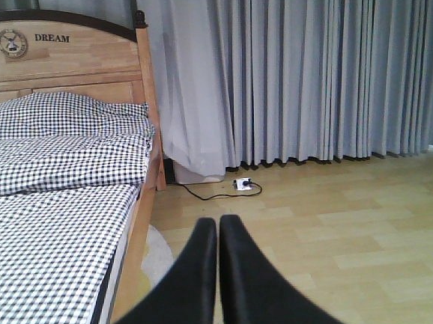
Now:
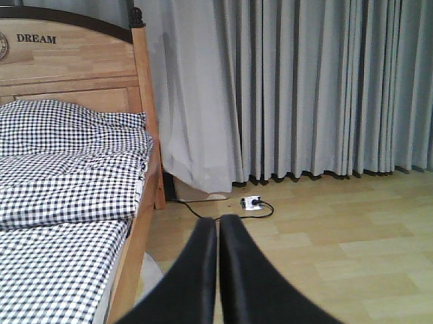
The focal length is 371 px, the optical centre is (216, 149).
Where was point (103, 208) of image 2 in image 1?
[118, 174]
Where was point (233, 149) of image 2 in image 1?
[226, 136]
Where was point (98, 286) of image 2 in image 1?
[119, 226]
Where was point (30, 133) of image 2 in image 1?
[48, 120]
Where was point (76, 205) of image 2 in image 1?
[96, 172]
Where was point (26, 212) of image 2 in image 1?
[56, 177]
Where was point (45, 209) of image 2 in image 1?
[71, 175]
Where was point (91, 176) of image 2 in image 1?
[107, 150]
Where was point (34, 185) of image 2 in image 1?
[61, 157]
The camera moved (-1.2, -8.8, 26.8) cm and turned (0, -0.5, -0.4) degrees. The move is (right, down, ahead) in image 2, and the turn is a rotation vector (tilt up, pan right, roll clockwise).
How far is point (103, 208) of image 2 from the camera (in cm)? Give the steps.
In image 1: (118, 174)
Lens distortion: small
Corrected for the turn = (118, 174) rotated by (0, 0.5, 0.4) degrees = (121, 173)
Parallax in y = 173 − 208 = -35 px
Pixels from centre = 173 − 149 = 24 px
Depth = (focal length × move down − pixels from centre × move ahead) / parallax = (371 × (-8.8) − 24 × 26.8) / (-35) = (-3264.8 − 643.2) / (-35) = -3908 / (-35) = 111.7 cm
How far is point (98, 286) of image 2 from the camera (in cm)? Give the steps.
In image 1: (119, 226)
Lens distortion: small
Corrected for the turn = (119, 226) rotated by (0, 0.5, 0.4) degrees = (122, 225)
Parallax in y = 225 − 286 = -61 px
Pixels from centre = 225 − 149 = 76 px
Depth = (focal length × move down − pixels from centre × move ahead) / parallax = (371 × (-8.8) − 76 × 26.8) / (-61) = (-3264.8 − 2036.8) / (-61) = -5301.6 / (-61) = 86.9 cm
